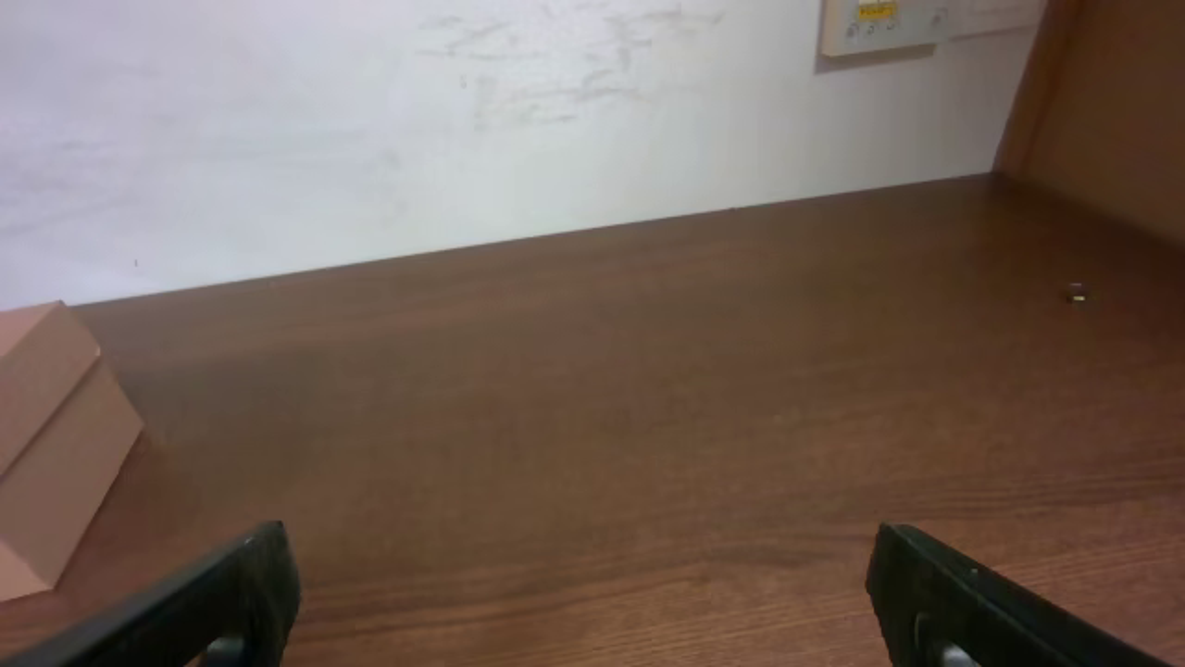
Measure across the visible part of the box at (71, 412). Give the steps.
Physical span ≈ 13.8 cm
Edges: (71, 314), (71, 553)
Span in pixels = 553 − 314 = 239 px
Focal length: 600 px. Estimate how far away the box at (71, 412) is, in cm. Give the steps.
Depth = focal length × physical span / span in pixels = 600 × 13.8 / 239 = 34.6 cm
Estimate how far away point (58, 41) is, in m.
0.48
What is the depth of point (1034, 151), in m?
0.63
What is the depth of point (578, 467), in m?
0.34
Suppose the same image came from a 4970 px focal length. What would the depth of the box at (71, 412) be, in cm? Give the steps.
Depth = focal length × physical span / span in pixels = 4970 × 13.8 / 239 = 287.0 cm
